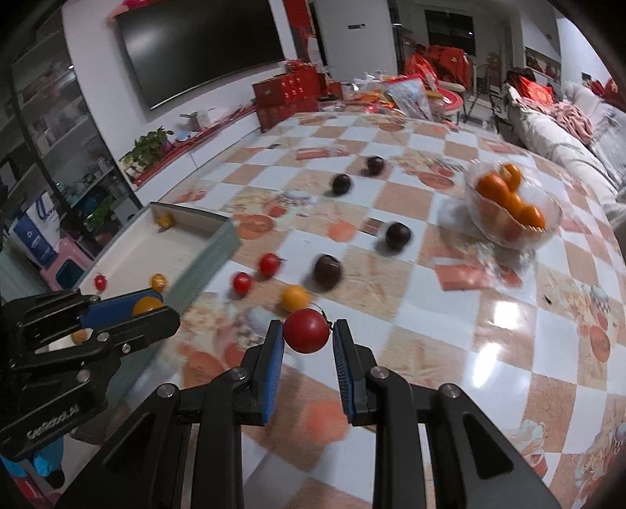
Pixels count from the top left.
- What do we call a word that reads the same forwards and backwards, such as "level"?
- A palindrome
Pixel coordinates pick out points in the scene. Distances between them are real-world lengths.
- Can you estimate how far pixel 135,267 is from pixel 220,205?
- 15.3 centimetres
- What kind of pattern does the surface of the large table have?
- The table has a checkered pattern of white and brownish squares with printed decorations.
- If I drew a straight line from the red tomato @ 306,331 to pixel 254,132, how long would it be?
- 249.1 centimetres
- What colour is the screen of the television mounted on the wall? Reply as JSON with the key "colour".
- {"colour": "black"}
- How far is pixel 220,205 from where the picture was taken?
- 32.6 centimetres
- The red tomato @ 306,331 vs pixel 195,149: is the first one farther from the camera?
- no
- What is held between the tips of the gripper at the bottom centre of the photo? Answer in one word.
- Tomato
